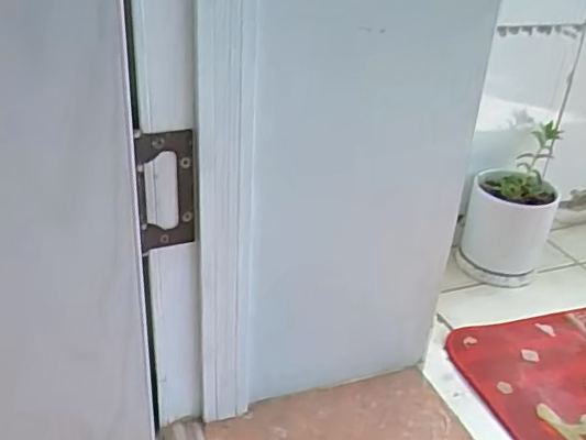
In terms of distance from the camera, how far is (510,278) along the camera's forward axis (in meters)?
0.939

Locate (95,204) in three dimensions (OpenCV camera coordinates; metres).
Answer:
(-0.137, -0.011, 0.426)

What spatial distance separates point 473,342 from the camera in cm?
80.0

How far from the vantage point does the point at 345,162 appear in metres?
0.645

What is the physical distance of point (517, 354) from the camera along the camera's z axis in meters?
0.798

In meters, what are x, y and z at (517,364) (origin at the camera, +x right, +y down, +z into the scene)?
(0.286, 0.184, 0.782)

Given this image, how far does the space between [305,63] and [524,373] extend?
1.604ft

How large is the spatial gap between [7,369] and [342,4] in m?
0.379

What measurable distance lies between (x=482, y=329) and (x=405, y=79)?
41.3cm

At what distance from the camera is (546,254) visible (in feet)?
3.265

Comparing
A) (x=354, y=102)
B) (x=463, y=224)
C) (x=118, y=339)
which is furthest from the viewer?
(x=463, y=224)

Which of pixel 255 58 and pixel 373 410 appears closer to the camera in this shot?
pixel 255 58

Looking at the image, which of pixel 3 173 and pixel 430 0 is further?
pixel 430 0

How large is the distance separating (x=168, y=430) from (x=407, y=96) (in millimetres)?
400

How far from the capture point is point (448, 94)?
58.4cm

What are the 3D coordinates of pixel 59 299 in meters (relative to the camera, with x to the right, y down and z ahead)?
(-0.171, 0.058, 0.450)

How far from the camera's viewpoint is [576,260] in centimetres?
101.7

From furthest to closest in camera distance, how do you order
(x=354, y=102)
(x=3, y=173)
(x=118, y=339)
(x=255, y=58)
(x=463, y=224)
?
1. (x=463, y=224)
2. (x=354, y=102)
3. (x=255, y=58)
4. (x=118, y=339)
5. (x=3, y=173)

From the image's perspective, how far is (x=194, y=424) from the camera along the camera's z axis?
0.610 m

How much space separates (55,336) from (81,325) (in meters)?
0.021

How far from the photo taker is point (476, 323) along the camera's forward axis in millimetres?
847

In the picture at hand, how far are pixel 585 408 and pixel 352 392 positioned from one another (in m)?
0.289

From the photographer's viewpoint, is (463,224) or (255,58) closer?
(255,58)
